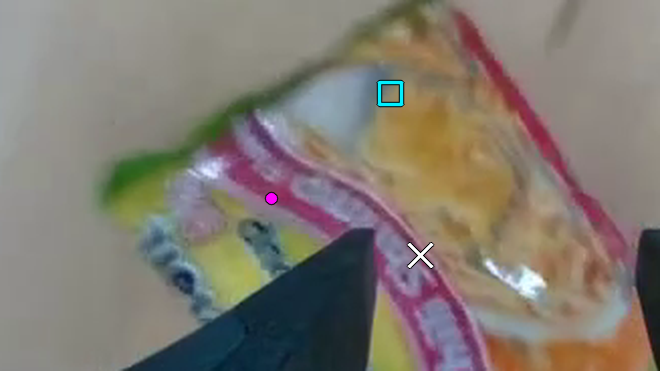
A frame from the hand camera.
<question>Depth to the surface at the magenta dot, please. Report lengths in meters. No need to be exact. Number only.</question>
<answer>0.16</answer>
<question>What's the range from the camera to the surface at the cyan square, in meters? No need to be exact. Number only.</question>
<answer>0.15</answer>
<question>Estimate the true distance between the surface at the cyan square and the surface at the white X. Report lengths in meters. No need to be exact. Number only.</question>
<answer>0.04</answer>
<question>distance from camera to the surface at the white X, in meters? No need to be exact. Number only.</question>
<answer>0.15</answer>
